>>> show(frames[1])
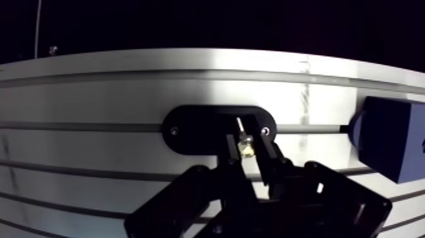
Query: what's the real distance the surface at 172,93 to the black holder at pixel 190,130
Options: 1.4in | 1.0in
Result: 1.4in
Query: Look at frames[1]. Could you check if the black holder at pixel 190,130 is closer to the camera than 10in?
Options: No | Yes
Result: Yes
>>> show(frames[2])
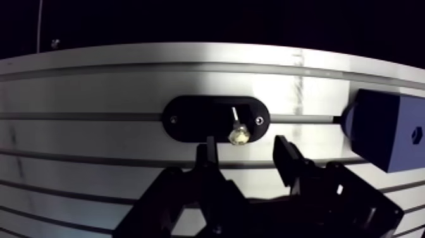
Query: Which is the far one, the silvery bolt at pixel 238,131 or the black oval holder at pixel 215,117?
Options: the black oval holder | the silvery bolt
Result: the black oval holder
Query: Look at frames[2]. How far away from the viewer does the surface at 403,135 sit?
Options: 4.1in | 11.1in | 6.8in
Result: 6.8in
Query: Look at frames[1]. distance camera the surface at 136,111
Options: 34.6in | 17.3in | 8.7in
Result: 8.7in
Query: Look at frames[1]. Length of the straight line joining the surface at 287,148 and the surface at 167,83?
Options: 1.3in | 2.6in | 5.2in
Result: 5.2in
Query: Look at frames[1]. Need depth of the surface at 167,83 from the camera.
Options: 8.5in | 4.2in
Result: 8.5in
